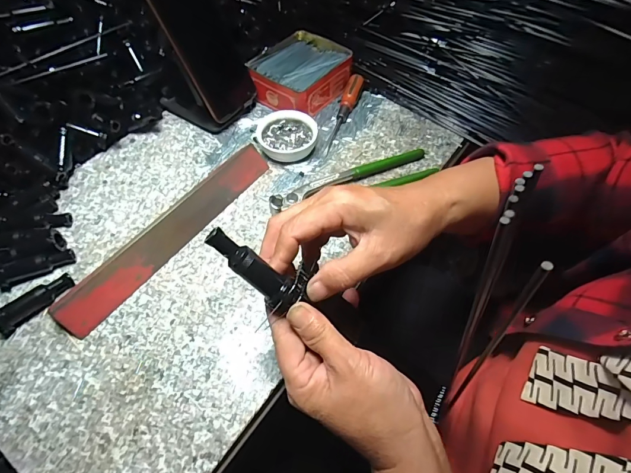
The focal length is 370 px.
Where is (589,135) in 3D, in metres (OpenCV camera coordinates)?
(0.239, -0.088, 0.323)

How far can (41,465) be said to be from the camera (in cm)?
27.5

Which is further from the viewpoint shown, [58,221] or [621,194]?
[58,221]

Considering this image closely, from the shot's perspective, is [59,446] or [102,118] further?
[102,118]

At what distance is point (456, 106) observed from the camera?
505 millimetres

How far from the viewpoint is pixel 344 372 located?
0.225 m

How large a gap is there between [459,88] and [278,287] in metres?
0.421

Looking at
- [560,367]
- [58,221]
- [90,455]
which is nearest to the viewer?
[560,367]

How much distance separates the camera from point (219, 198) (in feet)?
1.354

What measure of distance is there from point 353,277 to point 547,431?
0.166m

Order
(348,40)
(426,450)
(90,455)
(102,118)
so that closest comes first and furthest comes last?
(426,450) → (90,455) → (102,118) → (348,40)

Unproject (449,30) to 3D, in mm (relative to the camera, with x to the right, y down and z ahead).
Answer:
(192, -296, 532)

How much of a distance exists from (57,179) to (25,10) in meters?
0.205

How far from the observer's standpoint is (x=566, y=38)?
19.01 inches

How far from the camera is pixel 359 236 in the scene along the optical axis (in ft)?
0.827

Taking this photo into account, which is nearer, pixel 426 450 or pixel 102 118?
pixel 426 450

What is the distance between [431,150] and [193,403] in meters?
0.386

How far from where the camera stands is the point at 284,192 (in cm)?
42.5

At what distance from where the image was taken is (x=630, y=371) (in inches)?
7.93

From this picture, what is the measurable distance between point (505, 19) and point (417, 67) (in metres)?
0.133

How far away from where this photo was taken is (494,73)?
1.672 feet

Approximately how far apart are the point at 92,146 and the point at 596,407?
54.6 cm

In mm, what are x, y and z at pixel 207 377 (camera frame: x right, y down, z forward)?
(-91, 118, 310)
